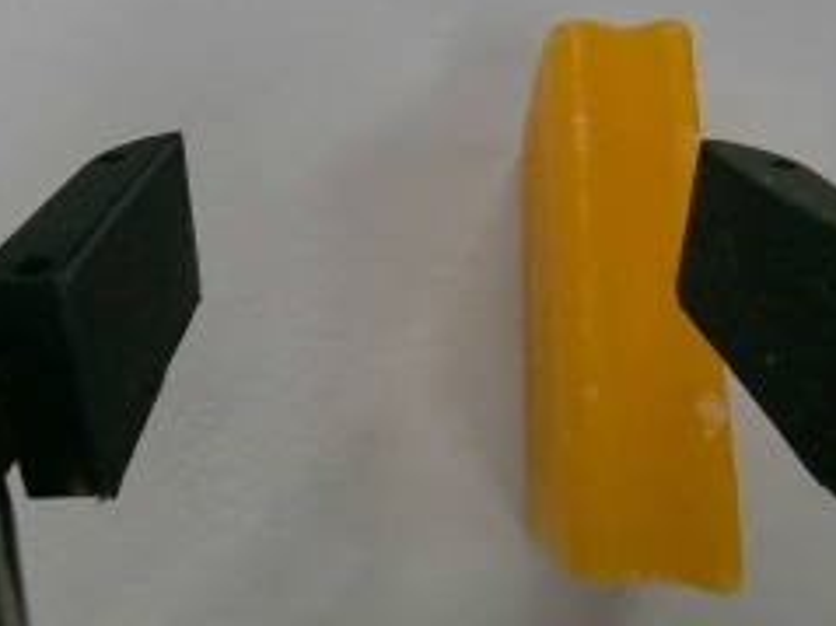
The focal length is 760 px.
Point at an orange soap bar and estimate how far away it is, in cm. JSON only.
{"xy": [631, 484], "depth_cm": 13.2}
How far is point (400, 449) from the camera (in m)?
0.197
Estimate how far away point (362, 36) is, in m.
0.236
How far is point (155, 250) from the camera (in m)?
0.095
